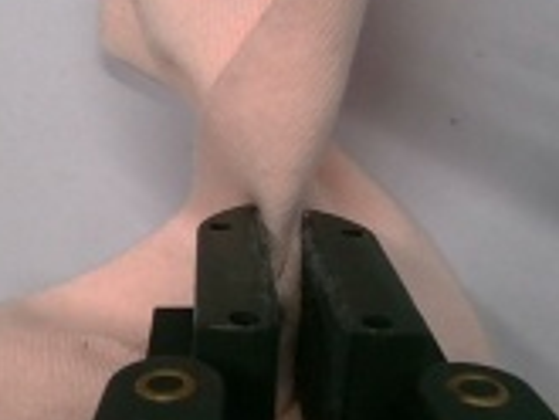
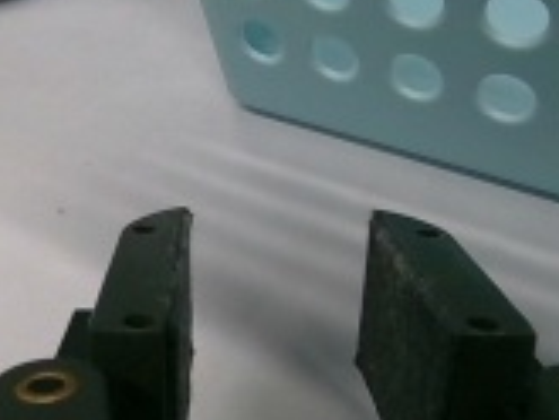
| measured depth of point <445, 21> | 114 mm. |
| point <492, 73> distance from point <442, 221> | 30 mm. |
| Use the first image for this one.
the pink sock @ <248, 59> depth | 103 mm. |
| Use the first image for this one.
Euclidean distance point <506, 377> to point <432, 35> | 74 mm. |
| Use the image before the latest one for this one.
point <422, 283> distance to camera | 107 mm. |
